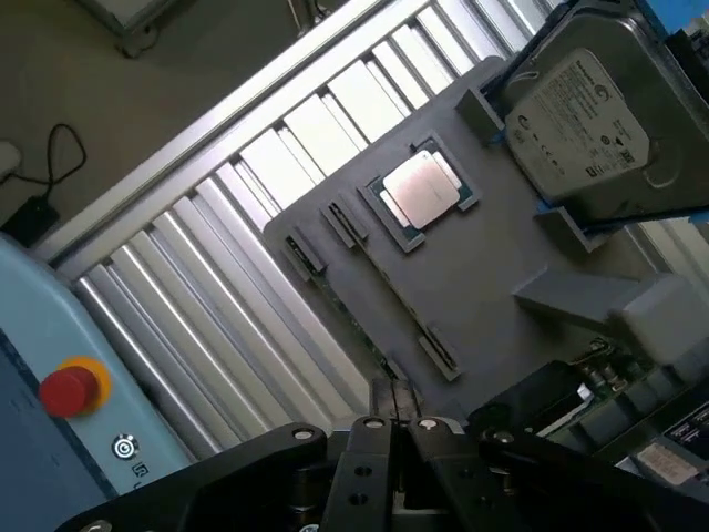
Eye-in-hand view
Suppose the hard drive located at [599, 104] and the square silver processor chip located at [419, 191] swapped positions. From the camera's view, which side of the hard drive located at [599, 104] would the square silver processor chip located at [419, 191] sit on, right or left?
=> right
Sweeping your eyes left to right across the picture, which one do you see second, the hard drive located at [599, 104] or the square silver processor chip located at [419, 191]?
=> the hard drive
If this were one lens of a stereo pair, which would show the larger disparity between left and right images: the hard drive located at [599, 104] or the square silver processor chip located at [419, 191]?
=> the hard drive
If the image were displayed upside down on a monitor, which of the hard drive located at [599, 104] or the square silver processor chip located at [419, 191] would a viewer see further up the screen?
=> the square silver processor chip
